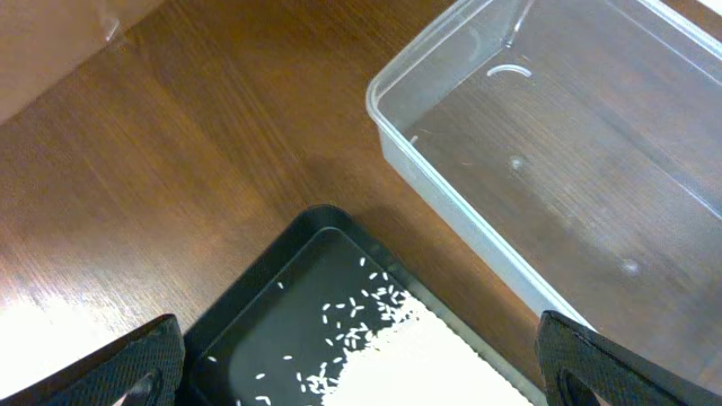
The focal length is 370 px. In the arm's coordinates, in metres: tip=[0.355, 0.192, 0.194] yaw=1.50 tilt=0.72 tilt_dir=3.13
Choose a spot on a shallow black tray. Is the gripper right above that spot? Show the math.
Shallow black tray: pixel (282, 294)
Where the gripper would land: (373, 312)
Gap right in the picture ≈ -0.073 m
Gap up in the picture ≈ 0.013 m
Picture right, in the arm's axes = (cos(yaw), sin(yaw)) = (cos(1.50), sin(1.50)) = (0.071, 0.997)
Picture up, in the arm's axes = (-sin(yaw), cos(yaw)) = (-0.997, 0.071)
Move = gap right × picture right + gap up × picture up = -0.073 × (0.071, 0.997) + 0.013 × (-0.997, 0.071) = (-0.018, -0.072) m
Goal = tip + move = (0.355, 0.192) + (-0.018, -0.072) = (0.337, 0.120) m
Length of the move = √((-0.018)² + (-0.072)²) = 0.074 m
Lined up (within 0.02 m)? 0.074 ≥ 0.02, so no
